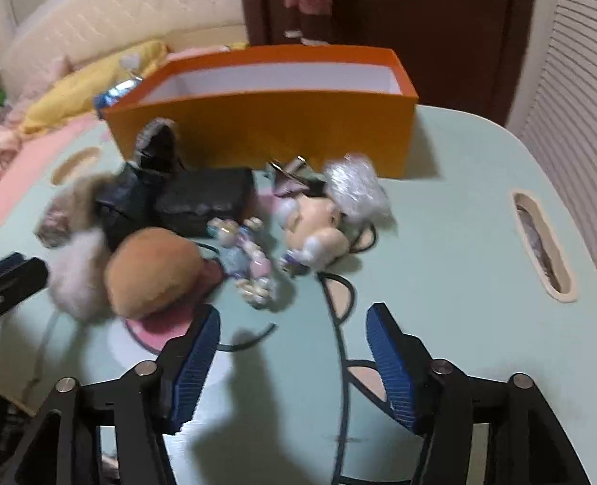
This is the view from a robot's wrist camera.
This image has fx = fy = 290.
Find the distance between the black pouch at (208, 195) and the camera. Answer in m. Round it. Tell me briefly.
Somewhere near 0.17 m.
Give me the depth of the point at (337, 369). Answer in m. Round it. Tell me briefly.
Around 0.13 m.
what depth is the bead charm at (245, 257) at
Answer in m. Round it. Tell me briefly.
About 0.15 m.
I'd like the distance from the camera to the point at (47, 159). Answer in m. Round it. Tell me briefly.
0.52 m, roughly.
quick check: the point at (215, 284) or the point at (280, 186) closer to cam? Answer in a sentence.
The point at (215, 284) is nearer the lens.
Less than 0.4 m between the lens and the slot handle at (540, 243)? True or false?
true
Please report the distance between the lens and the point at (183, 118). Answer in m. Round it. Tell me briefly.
Maybe 0.19 m.
